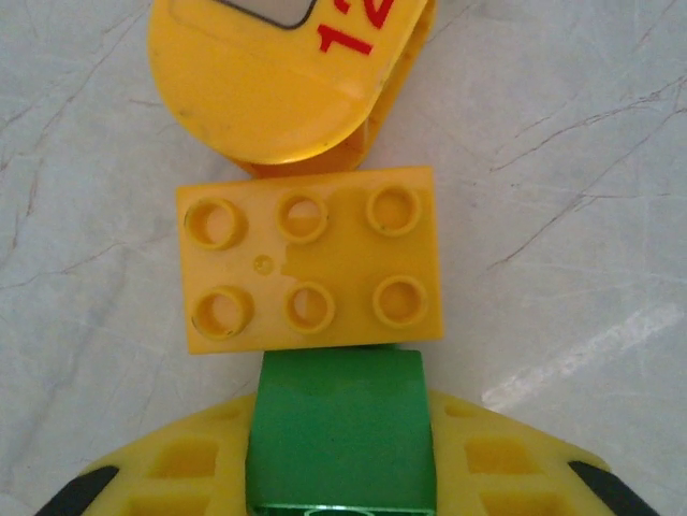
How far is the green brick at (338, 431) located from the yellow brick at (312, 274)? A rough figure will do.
Looks like 27 mm.
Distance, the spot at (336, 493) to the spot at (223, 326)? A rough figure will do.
34 mm or so.
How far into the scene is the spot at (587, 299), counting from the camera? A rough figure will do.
Roughly 93 mm.
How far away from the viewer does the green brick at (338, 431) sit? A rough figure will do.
Roughly 69 mm from the viewpoint.
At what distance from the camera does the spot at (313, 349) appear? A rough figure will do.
The camera is 81 mm from the spot at (313, 349).
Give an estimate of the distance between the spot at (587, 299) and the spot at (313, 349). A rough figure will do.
Estimated: 62 mm.
